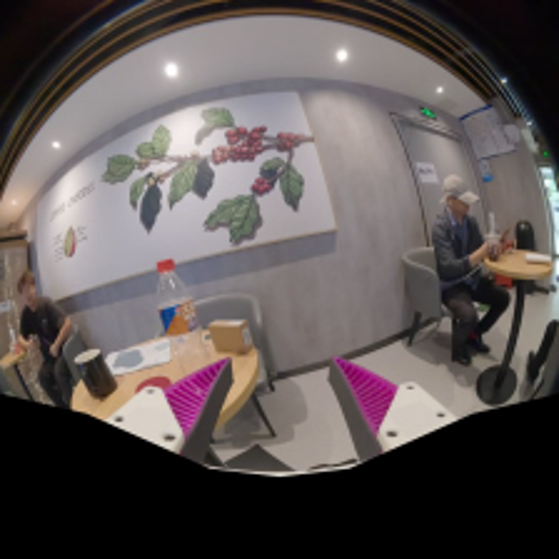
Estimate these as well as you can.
Need depth of the point at (445, 283) from the camera. Round it.

about 4 ft

Give a pixel on a bottle, and its distance along the optical axis in feet.

(170, 298), 1 ft

